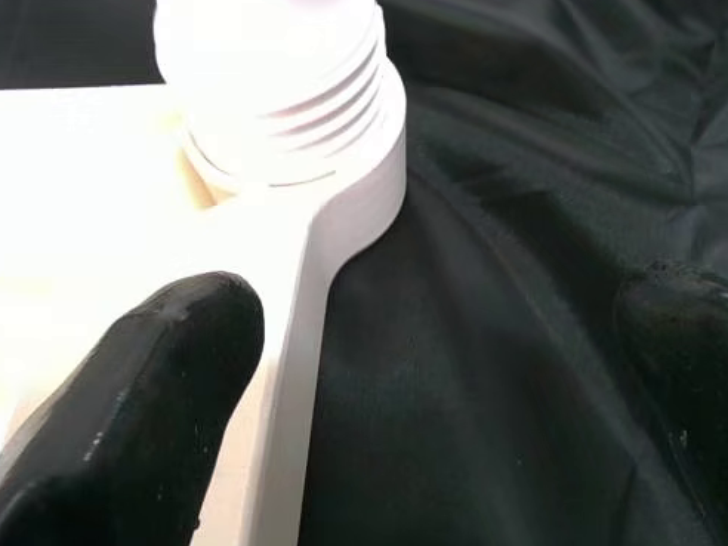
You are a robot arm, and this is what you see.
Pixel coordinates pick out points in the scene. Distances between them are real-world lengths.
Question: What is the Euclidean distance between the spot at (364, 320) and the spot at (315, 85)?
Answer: 2.7 inches

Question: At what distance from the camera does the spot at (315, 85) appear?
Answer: 5.2 inches

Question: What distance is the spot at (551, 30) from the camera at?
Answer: 8.7 inches

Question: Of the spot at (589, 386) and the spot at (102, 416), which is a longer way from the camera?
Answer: the spot at (589, 386)

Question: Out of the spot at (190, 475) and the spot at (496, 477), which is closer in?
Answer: the spot at (190, 475)

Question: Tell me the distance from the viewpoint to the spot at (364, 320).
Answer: 6.8 inches

